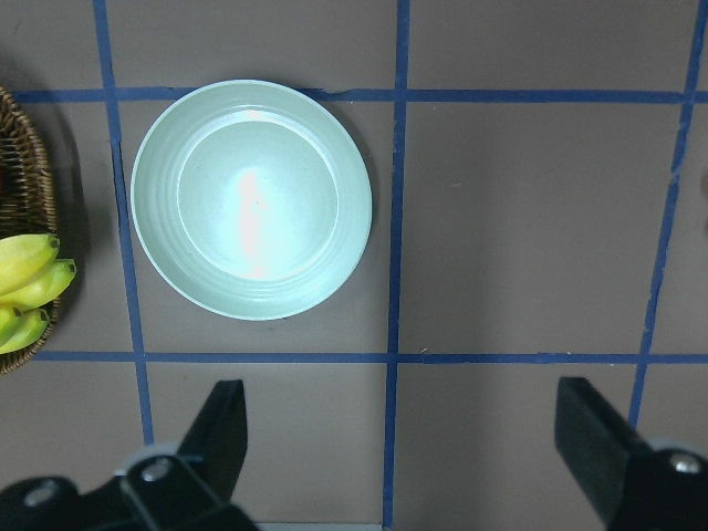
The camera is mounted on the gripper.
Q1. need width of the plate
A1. about 7.7 in

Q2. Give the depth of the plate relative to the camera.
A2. about 17.4 in

